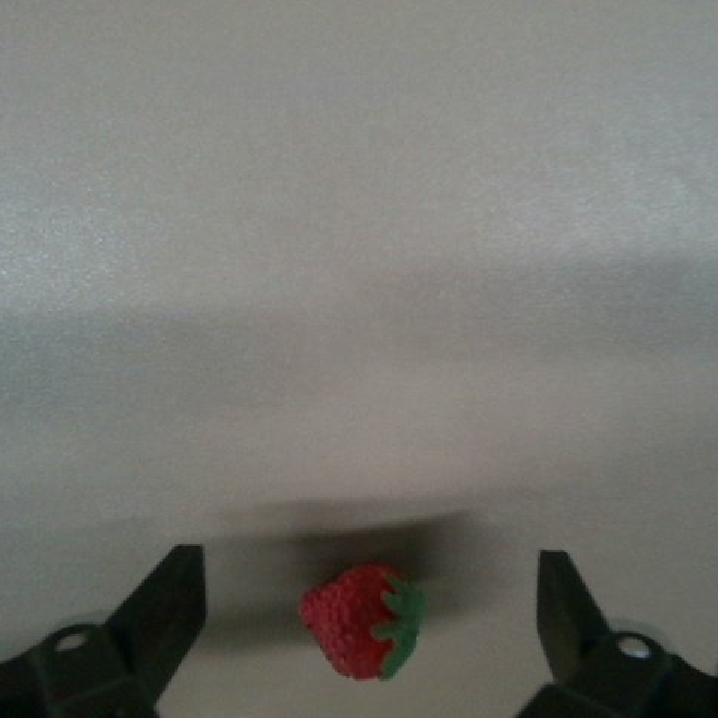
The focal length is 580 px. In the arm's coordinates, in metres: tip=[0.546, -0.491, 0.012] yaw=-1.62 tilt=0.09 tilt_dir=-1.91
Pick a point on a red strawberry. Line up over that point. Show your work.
Red strawberry: pixel (362, 617)
Where the gripper would land: (372, 584)
Offset right in the picture: about -0.003 m
Offset up in the picture: about -0.005 m
Picture right, in the arm's axes = (cos(yaw), sin(yaw)) = (cos(-1.62), sin(-1.62)) = (-0.049, -0.999)
Picture up, in the arm's axes = (-sin(yaw), cos(yaw)) = (0.999, -0.049)
Move = offset right * picture right + offset up * picture up = -0.003 * (-0.049, -0.999) + (-0.005) * (0.999, -0.049) = (-0.005, 0.003) m
Goal = tip + move = (0.546, -0.491) + (-0.005, 0.003) = (0.541, -0.488) m
Length of the move = sqrt((-0.005)^2 + 0.003^2) = 0.006 m
Lined up already (within 0.02 m)? 0.006 < 0.02, so yes
